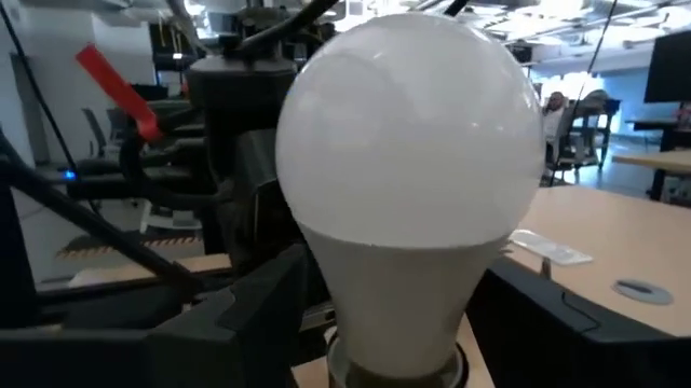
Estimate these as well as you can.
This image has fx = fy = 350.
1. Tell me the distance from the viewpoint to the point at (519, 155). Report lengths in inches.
2.6
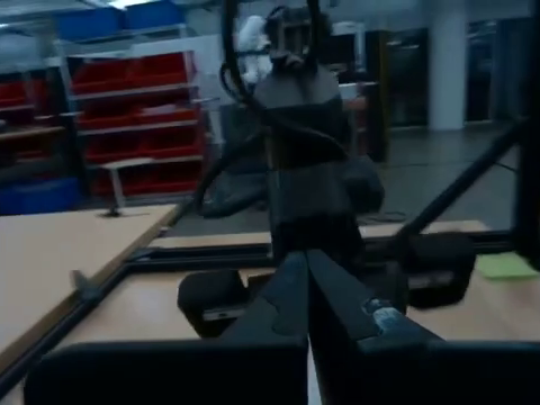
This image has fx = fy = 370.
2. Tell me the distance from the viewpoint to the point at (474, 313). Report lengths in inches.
18.8
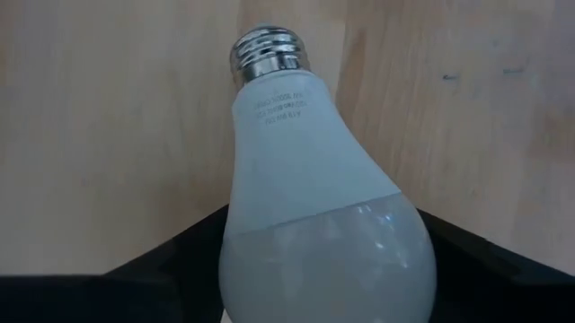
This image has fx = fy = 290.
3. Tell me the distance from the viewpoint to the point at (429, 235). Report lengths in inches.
3.1
